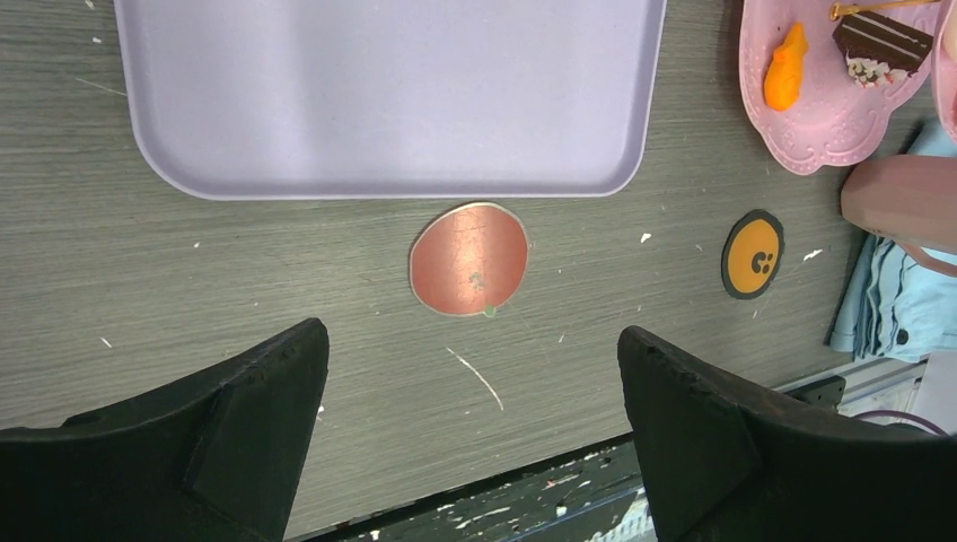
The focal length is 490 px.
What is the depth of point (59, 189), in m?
0.23
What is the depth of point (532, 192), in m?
0.34
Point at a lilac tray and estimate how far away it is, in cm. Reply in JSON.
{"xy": [307, 98], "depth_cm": 26.0}
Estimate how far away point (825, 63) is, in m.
0.41
